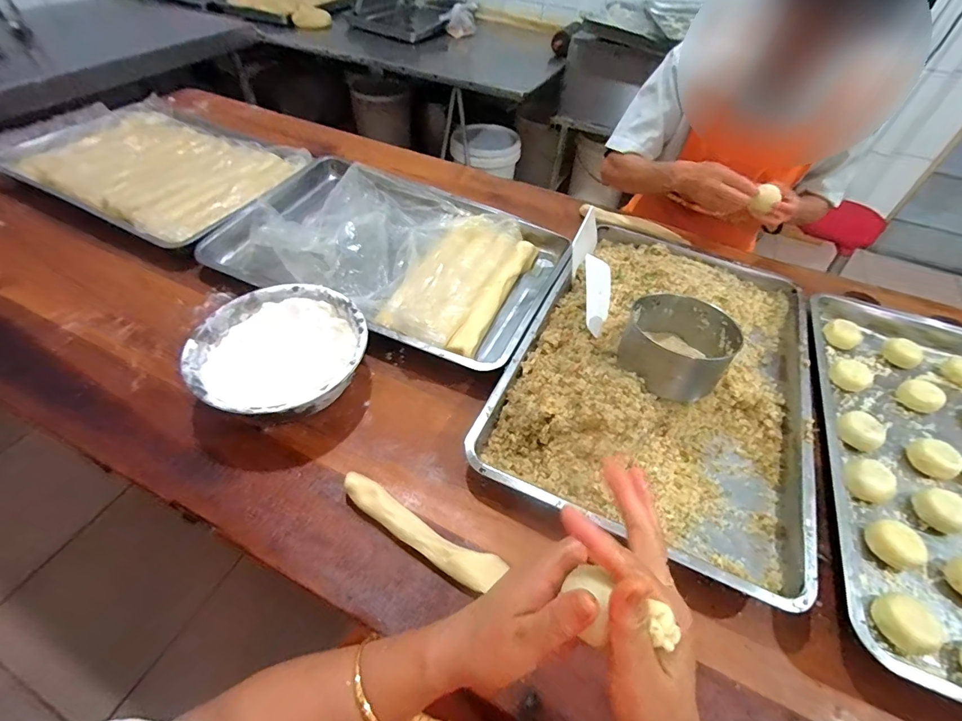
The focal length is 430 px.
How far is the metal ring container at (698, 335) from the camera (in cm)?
58.3
